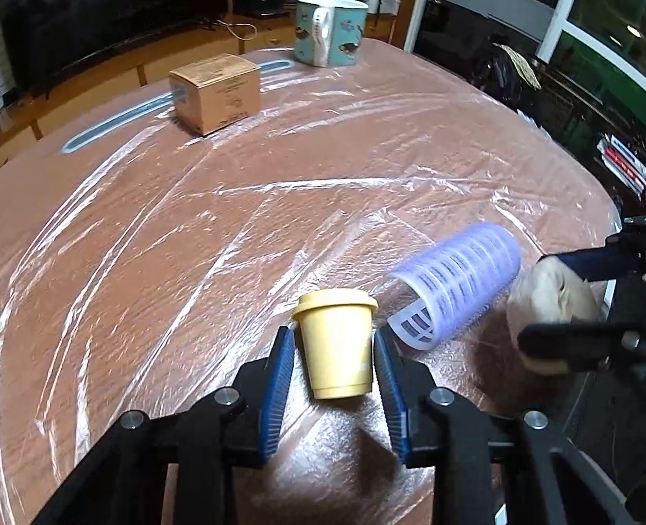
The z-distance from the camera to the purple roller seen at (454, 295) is 12 cm.
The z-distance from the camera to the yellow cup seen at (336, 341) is 11 cm.
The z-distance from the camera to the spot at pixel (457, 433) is 6 cm.
